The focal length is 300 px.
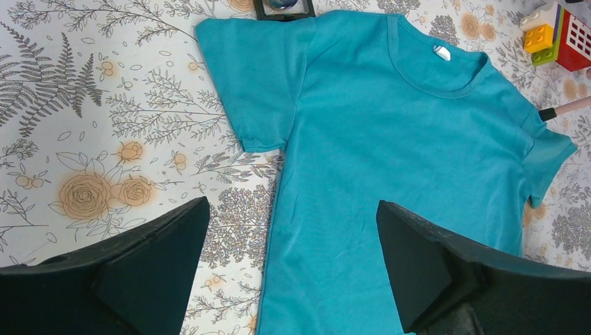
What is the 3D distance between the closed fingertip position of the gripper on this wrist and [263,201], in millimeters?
187

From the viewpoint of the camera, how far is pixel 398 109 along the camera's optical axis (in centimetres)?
40.0

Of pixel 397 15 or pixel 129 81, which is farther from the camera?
pixel 397 15

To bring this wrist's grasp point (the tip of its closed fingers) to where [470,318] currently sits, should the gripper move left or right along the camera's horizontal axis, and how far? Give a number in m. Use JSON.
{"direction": "right", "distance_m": 0.044}

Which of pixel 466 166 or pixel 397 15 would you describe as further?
pixel 466 166

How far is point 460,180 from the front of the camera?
17.20 inches

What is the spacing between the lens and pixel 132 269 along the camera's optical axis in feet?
0.270

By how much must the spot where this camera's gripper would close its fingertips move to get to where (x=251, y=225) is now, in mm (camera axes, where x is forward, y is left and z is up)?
(176, 47, -41)

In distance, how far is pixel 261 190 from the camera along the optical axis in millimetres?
331

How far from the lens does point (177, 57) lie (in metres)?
0.305

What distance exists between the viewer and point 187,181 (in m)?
0.304

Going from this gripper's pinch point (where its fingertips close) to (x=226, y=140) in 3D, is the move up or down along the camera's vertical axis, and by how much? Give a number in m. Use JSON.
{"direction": "up", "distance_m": 0.051}

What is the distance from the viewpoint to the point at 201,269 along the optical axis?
0.304 meters

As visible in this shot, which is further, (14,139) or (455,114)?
(455,114)

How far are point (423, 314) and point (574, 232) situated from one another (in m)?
0.641

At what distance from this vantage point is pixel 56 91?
26.7cm

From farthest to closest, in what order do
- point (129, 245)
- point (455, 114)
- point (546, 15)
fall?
1. point (546, 15)
2. point (455, 114)
3. point (129, 245)

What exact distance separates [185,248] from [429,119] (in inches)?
15.40

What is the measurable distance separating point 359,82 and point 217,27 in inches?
6.96

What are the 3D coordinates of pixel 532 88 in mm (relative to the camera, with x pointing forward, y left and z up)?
(511, -406, 141)

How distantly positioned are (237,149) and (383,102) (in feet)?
0.658

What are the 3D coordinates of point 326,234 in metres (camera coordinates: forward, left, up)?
(0.352, -0.035, -0.074)

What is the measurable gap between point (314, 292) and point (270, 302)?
0.054 meters

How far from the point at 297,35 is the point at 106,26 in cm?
19.2

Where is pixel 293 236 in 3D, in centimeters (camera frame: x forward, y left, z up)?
(33.0, 0.4, -7.3)

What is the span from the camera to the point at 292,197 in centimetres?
33.1

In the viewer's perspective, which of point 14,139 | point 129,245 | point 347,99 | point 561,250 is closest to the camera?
point 129,245
